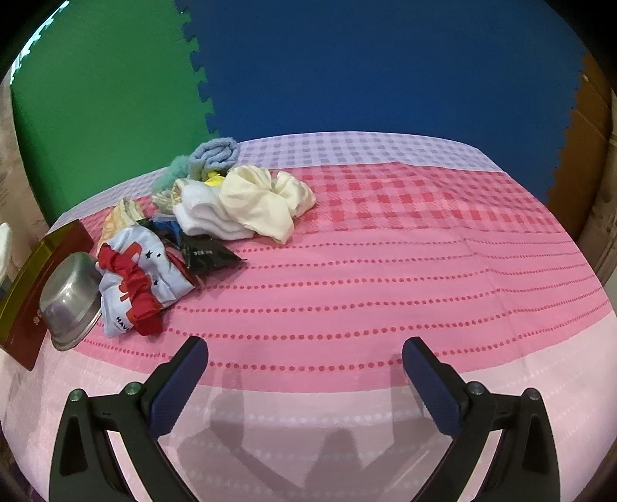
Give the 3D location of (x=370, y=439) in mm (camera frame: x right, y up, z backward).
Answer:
(33, -89, -95)

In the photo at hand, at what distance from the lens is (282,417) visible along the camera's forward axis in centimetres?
10.9

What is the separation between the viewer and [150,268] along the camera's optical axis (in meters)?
0.169

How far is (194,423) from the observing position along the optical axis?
4.14 inches

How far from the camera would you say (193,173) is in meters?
0.247

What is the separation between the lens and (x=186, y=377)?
0.080 metres

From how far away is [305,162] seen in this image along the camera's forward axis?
0.338 metres

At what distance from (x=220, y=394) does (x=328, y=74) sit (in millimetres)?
490

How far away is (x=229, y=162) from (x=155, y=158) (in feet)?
1.123

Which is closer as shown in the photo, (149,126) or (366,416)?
(366,416)

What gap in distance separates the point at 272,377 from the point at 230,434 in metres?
0.042

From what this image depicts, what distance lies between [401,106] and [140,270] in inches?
19.79

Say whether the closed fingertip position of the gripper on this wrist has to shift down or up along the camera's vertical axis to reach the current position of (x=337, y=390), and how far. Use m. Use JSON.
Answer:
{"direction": "down", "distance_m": 0.032}

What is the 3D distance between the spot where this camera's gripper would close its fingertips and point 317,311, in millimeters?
28

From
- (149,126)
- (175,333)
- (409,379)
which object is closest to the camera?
(409,379)

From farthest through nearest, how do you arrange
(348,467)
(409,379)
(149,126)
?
(149,126)
(409,379)
(348,467)

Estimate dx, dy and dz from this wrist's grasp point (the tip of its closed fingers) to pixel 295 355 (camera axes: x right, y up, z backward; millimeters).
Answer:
(-7, -17, -6)

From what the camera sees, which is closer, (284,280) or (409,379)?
(409,379)

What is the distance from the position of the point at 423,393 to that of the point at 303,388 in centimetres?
6.6

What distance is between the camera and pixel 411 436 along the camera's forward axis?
0.092 metres

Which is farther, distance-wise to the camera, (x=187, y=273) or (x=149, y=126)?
(x=149, y=126)

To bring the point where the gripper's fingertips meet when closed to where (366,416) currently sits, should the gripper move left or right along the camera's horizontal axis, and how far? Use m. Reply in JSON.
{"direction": "right", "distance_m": 0.031}

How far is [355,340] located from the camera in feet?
0.452

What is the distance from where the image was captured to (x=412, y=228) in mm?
203

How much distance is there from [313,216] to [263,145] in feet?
0.849

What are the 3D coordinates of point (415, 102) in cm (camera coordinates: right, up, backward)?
(22.0, 32.8, -35.8)

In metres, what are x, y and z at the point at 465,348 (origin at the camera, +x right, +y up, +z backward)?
(0.102, -0.052, -0.121)
